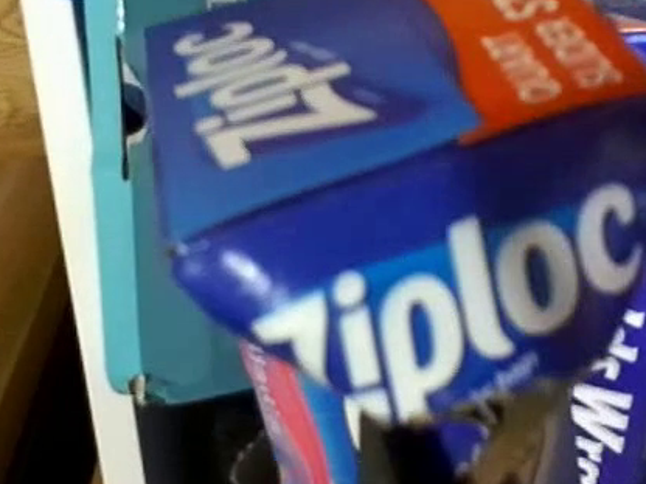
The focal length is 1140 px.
**How far is the held box near <421, 242> from where the picture was taken, in cm?**
12.0 cm

**which of pixel <48, 45> and pixel <578, 244> does the camera see from farther away**
pixel <48, 45>

**Report the point-to-point distance between the held box near <421, 242> and pixel <578, 244>. (Unit: cm)**
1.7 cm

